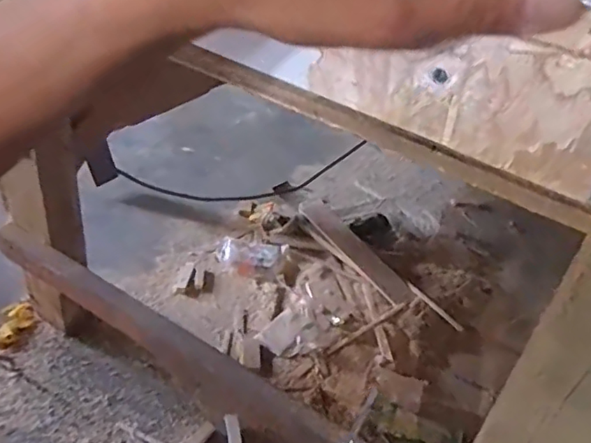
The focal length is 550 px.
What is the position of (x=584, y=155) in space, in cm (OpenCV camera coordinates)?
(10.9, -2.5, 20.7)

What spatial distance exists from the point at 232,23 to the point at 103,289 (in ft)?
2.663

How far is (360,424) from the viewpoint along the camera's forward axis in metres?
1.039

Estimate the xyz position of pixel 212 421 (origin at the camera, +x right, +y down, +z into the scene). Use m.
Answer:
(-0.148, 0.359, 0.981)

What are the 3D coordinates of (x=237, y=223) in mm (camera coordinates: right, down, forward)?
(-157, 7, 1496)

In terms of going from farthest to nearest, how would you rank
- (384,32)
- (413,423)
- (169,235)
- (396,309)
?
(169,235), (396,309), (413,423), (384,32)

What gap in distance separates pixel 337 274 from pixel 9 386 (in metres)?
0.742

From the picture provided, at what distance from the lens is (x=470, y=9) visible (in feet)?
0.626

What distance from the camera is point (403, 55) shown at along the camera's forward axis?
0.761 feet

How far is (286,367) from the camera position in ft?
3.689

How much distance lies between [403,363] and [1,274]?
89.7cm

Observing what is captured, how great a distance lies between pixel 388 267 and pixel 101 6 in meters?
1.202

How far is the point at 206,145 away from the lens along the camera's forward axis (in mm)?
1825

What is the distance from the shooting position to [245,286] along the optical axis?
1299 millimetres

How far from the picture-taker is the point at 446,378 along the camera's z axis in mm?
1134

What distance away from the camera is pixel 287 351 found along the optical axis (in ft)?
3.745

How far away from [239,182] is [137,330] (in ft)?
2.900

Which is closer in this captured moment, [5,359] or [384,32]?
[384,32]

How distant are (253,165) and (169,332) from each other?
970mm

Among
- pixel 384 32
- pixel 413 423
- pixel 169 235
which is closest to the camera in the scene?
pixel 384 32

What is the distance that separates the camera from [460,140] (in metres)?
0.233
